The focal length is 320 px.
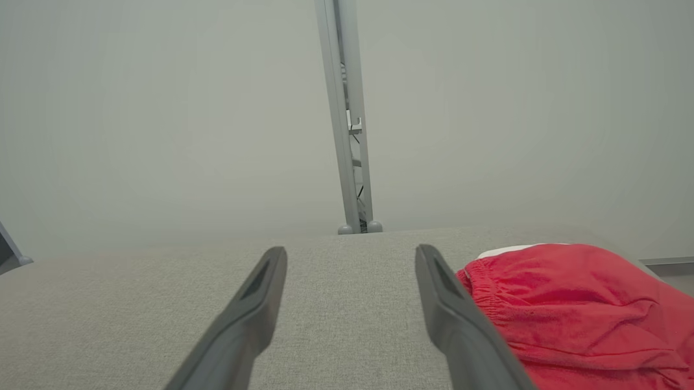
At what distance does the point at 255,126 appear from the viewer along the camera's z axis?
0.748 m

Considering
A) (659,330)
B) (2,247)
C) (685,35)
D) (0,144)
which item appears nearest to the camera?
(659,330)

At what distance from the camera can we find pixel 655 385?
0.218 meters

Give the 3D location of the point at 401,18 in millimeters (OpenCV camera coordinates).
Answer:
(106, -345, 659)

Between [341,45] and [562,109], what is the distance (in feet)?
1.615

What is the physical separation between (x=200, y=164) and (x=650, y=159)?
3.464ft

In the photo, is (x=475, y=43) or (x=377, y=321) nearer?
(x=377, y=321)

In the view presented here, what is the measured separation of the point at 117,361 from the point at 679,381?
0.497 metres

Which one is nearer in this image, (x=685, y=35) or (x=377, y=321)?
(x=377, y=321)

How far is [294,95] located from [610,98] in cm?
67.4

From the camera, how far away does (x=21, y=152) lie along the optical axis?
778mm

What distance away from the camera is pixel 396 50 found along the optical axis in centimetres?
68.1

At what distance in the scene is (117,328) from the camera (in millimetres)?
351

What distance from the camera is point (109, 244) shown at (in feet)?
2.859

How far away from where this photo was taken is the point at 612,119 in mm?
698

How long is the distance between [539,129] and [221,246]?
0.703 meters

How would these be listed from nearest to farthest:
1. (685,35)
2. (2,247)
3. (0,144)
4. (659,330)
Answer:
(659,330), (685,35), (0,144), (2,247)

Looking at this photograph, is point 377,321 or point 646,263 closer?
point 377,321

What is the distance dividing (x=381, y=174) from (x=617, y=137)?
532mm

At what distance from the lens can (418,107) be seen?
2.366 feet

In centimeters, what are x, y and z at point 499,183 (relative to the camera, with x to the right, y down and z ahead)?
(36.5, -2.8, 77.3)

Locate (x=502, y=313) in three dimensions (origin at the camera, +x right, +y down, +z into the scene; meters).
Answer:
(0.122, 0.093, 0.242)

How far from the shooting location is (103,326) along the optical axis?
358 millimetres
